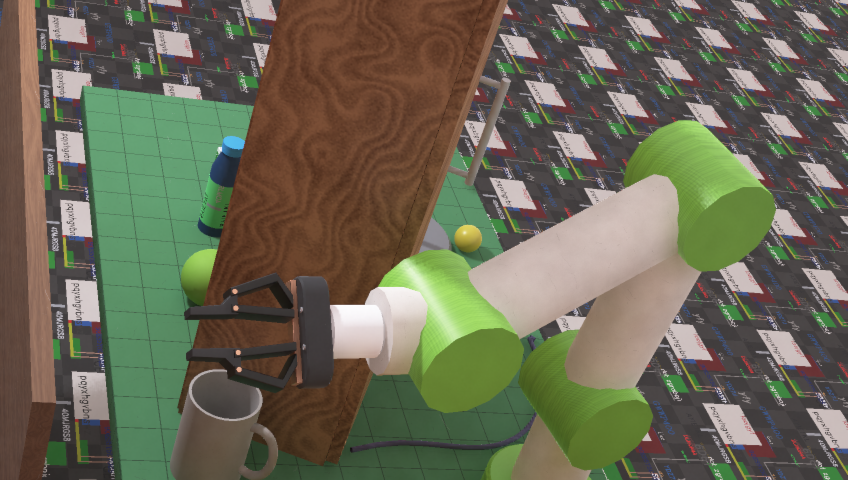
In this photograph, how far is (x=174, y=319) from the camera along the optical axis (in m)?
1.737

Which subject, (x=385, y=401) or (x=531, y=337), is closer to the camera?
(x=385, y=401)

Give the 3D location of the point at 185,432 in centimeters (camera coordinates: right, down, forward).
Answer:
(-25.1, 20.3, 149.0)

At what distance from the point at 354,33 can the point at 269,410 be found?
474mm

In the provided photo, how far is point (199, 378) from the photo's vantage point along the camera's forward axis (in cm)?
150.4

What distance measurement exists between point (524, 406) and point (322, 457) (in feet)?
1.029

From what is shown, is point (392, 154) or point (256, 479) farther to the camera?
point (256, 479)

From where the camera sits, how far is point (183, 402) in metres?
1.599

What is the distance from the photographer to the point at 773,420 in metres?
3.157

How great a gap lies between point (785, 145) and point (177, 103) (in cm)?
263.4

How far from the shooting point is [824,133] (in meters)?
4.474

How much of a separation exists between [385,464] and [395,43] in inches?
21.51

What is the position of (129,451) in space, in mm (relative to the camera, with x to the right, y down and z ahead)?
(-320, 230, 1539)

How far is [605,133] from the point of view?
4045 mm

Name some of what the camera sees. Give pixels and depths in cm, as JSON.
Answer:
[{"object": "ball", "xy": [468, 238], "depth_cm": 201.4}]

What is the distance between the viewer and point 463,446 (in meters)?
1.691

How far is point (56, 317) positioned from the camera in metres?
2.755

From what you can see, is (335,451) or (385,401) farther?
(385,401)
